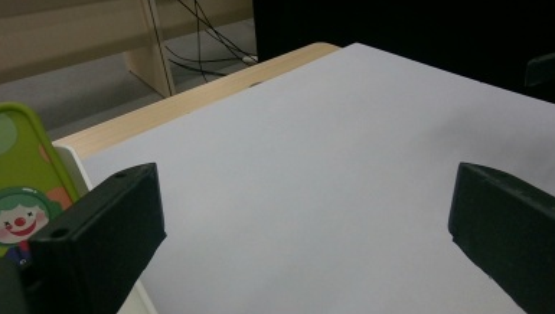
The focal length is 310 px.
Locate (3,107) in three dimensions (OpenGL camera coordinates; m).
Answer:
(-0.185, 0.034, -0.211)

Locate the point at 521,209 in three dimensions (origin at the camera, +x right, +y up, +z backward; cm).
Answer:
(5.6, -1.2, -7.0)

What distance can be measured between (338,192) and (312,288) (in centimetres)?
11.8

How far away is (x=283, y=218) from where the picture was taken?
0.316 meters

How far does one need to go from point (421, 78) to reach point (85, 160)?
1.683ft

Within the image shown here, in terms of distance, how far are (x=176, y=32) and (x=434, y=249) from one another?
167.3 centimetres

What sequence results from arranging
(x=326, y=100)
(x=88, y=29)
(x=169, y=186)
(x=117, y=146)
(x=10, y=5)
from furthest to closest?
(x=88, y=29), (x=10, y=5), (x=326, y=100), (x=117, y=146), (x=169, y=186)

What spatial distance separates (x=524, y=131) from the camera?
0.402 metres

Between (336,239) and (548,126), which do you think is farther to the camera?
(548,126)

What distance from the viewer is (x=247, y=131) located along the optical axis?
1.404 feet

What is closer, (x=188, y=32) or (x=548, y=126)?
(x=548, y=126)

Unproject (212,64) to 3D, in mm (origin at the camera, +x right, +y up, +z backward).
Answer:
(-433, 621, -2082)

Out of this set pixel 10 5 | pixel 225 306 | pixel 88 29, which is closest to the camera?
pixel 225 306

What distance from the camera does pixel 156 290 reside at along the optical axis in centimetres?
25.7

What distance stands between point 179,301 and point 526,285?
0.788ft

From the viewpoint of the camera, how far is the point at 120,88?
1.907m

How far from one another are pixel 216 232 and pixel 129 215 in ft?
0.770

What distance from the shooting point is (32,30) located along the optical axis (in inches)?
51.02

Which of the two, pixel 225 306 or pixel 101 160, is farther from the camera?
pixel 101 160

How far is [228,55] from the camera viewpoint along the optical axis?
2191mm

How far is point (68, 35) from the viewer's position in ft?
4.523

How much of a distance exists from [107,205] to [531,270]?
9.5 cm

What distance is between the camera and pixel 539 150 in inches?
14.75
